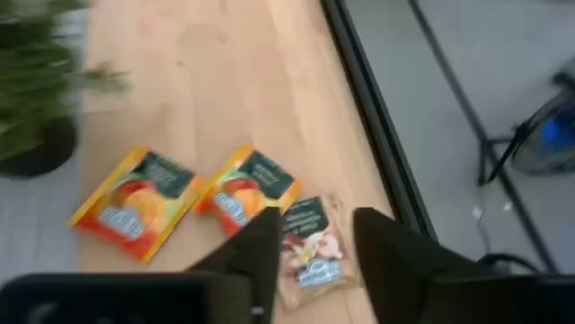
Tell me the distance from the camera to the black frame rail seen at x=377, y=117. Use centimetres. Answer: Measured from the camera, the black frame rail seen at x=377, y=117 is 28.0 centimetres away.
